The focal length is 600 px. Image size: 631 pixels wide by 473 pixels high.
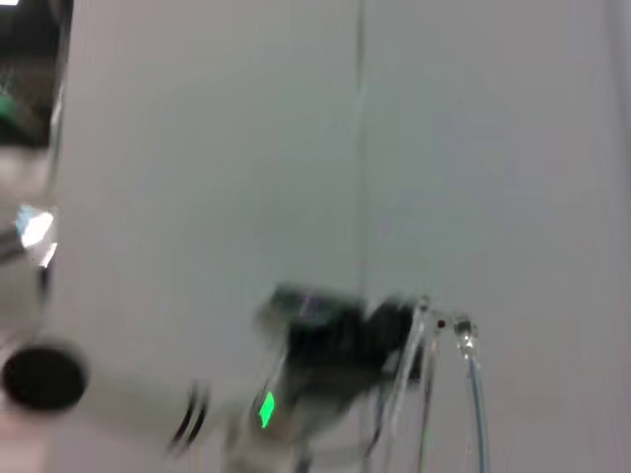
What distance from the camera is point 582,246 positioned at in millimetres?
724

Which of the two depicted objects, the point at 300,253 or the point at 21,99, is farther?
the point at 21,99

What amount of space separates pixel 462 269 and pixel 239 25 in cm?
43.1

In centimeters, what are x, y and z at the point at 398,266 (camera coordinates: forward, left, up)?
(72.8, -9.3, -3.5)

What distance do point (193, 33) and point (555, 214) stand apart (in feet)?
1.700

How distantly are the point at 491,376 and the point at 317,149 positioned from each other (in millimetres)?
347

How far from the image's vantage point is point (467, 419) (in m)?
0.701

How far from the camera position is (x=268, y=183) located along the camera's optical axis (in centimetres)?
75.2

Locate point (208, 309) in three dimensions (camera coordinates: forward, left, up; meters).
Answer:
(0.724, 0.138, -0.087)

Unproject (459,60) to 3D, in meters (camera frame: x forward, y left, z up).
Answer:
(0.774, -0.177, 0.229)

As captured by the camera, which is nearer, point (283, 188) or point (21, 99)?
point (283, 188)

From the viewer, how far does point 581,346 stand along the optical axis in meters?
0.705

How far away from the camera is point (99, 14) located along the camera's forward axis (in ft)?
2.639

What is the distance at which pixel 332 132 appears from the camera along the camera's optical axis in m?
0.761

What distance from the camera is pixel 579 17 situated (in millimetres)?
780

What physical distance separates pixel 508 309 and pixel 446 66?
1.045 feet

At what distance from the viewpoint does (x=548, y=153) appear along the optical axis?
746 mm

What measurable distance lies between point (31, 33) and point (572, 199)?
2849 millimetres

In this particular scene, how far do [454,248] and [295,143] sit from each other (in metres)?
0.239

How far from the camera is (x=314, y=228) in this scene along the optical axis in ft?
2.425
